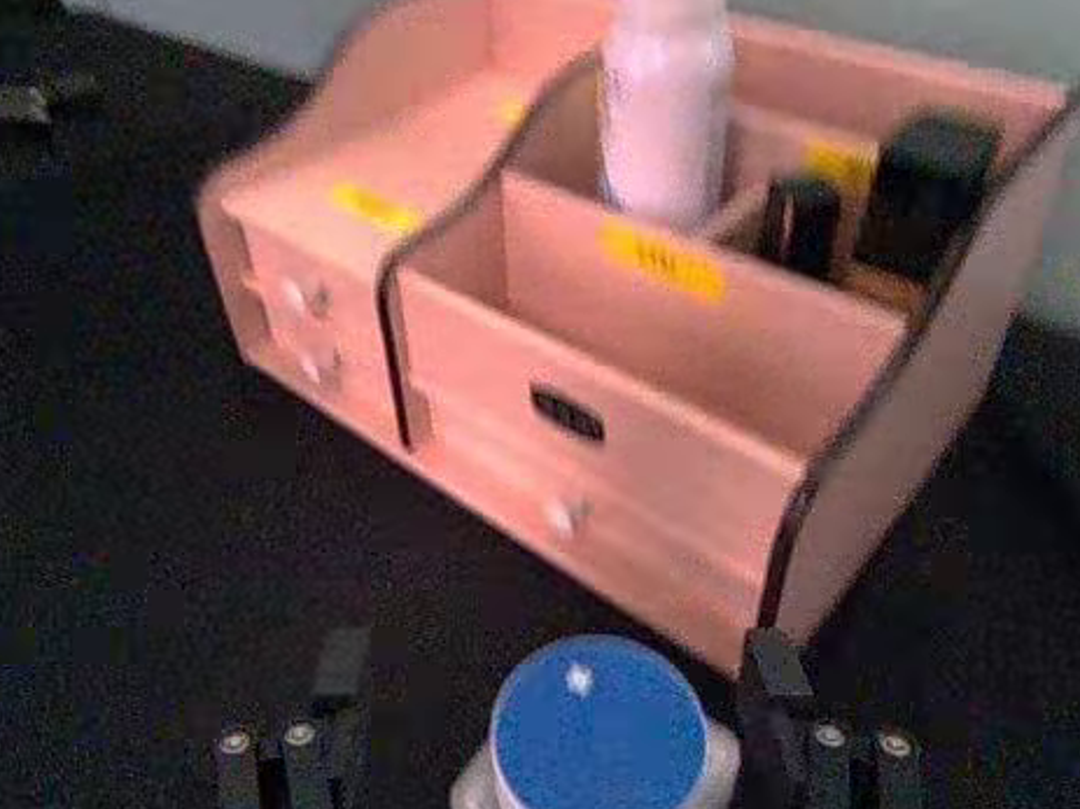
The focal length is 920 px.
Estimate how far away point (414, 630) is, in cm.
31.7
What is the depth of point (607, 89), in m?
0.313
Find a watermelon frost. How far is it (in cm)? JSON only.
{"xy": [591, 742], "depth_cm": 21.6}
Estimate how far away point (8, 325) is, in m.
0.472
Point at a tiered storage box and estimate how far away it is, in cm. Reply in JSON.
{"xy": [696, 369], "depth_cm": 33.0}
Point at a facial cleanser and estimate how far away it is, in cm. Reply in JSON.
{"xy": [665, 66], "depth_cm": 29.5}
